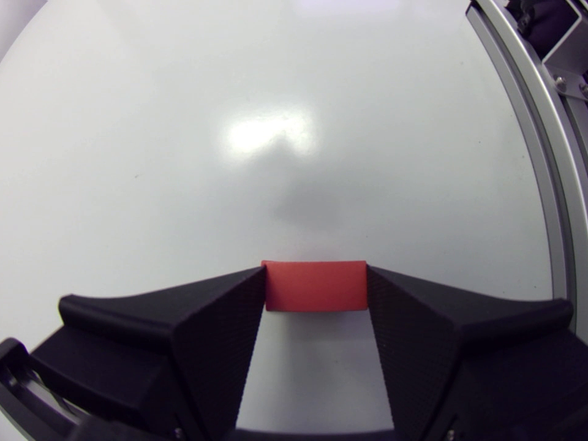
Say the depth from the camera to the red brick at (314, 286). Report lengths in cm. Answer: It's roughly 13.9 cm from the lens.
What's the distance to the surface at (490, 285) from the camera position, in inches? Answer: Its depth is about 5.1 in.
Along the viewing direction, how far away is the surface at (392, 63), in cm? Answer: The surface at (392, 63) sits about 15.9 cm away.
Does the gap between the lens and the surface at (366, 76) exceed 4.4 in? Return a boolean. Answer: true
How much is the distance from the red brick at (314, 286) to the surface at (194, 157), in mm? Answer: Best guess: 102 mm.
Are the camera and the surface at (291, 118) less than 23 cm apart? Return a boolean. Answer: true
